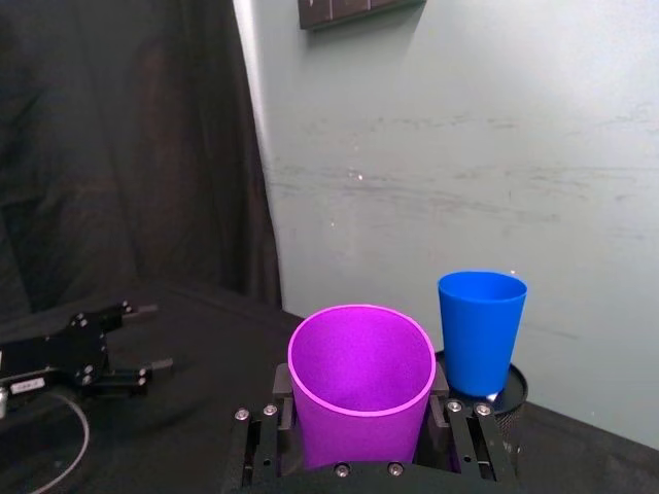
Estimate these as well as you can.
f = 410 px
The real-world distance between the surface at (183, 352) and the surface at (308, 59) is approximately 0.650 m.
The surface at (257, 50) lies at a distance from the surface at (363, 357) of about 0.964 m.
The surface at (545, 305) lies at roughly 0.666 m from the camera.
